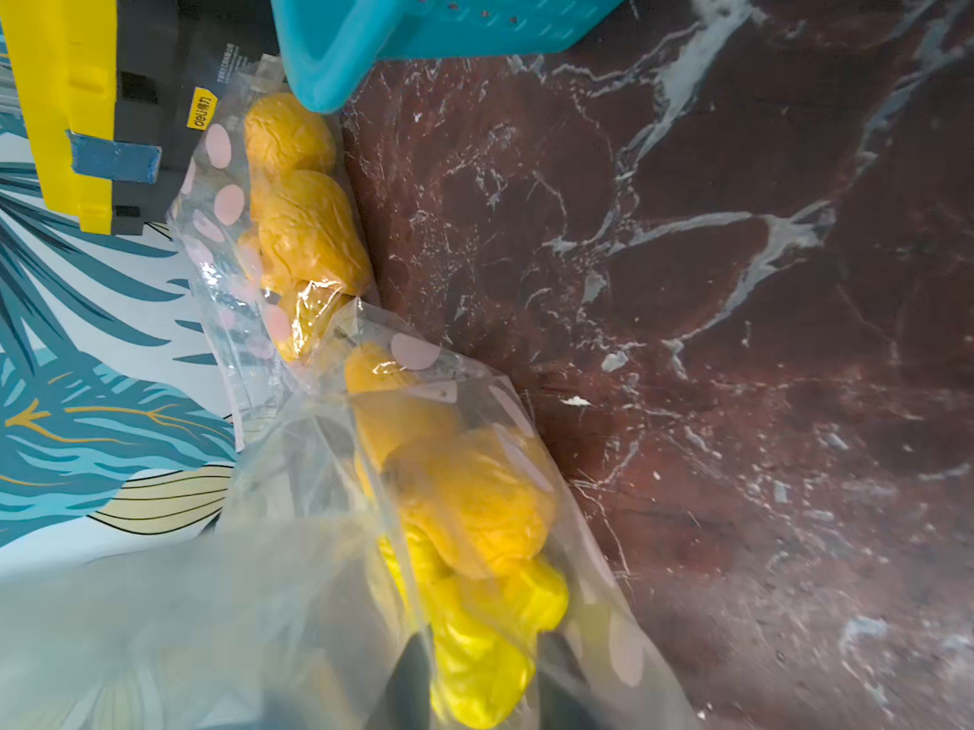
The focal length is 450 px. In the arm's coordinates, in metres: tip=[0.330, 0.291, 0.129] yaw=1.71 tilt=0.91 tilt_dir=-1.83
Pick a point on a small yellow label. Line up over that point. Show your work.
Small yellow label: at (203, 99)
Spot straight below the gripper: (723, 512)
Gap right in the image ≈ -0.344 m
Gap up in the image ≈ 0.216 m
Image right, in the arm's axes = (cos(yaw), sin(yaw)) = (cos(1.71), sin(1.71)) = (-0.139, 0.990)
Image up, in the arm's axes = (-sin(yaw), cos(yaw)) = (-0.990, -0.139)
Move = gap right * image right + gap up * image up = -0.344 * (-0.139, 0.990) + 0.216 * (-0.990, -0.139) = (-0.166, -0.371) m
Goal = tip + move = (0.330, 0.291) + (-0.166, -0.371) = (0.164, -0.080) m
Distance to move = sqrt((-0.166)^2 + (-0.371)^2) = 0.406 m
Lined up before the move (within 0.02 m)? 0.406 >= 0.02, so no
